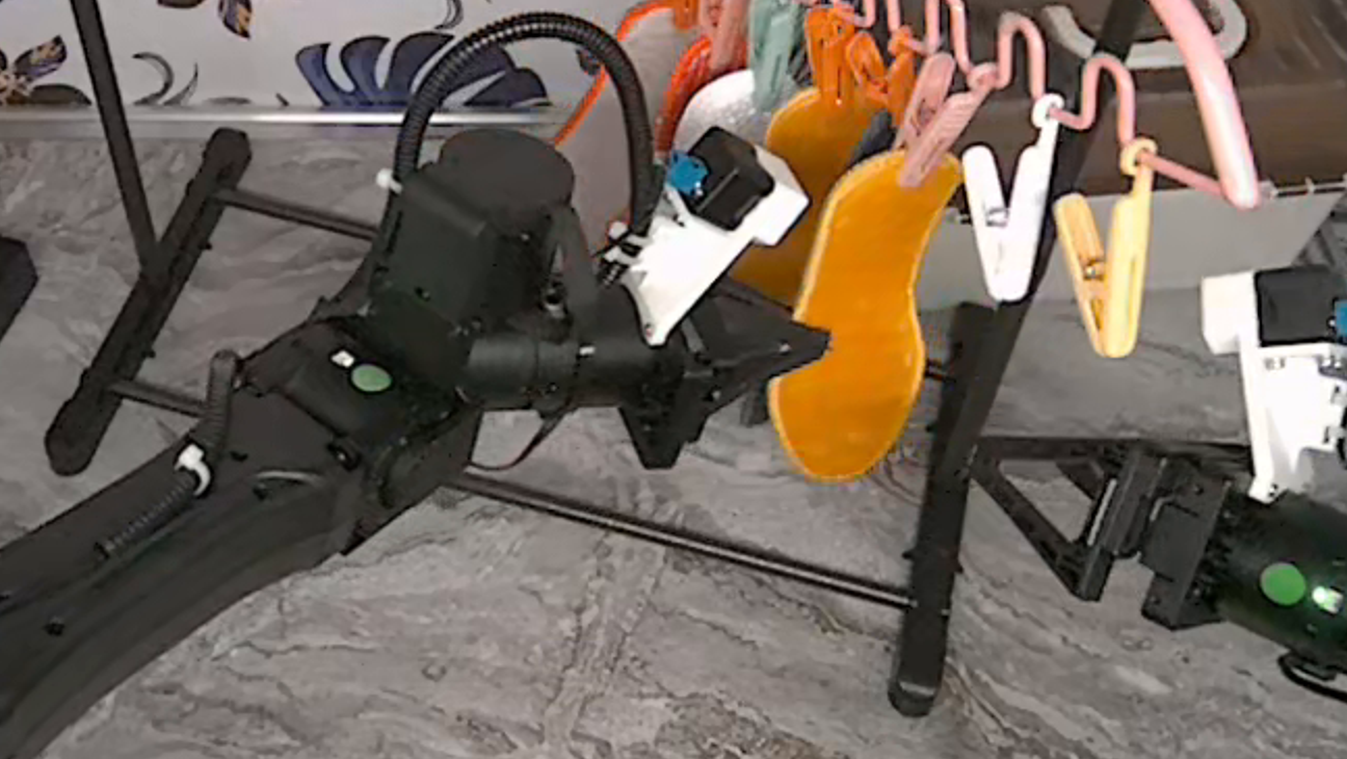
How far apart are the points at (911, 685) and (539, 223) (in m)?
0.468
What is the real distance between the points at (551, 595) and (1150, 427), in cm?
43.3
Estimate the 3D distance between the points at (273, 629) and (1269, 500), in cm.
58.5
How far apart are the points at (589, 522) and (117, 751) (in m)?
0.322
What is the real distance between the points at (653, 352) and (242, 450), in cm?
19.8
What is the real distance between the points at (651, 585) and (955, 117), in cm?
45.4
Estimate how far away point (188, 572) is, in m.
0.534
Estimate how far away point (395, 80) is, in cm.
126.5
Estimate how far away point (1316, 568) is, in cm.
57.4
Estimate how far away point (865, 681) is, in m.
0.944
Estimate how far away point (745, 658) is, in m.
0.954
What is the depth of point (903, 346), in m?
0.753
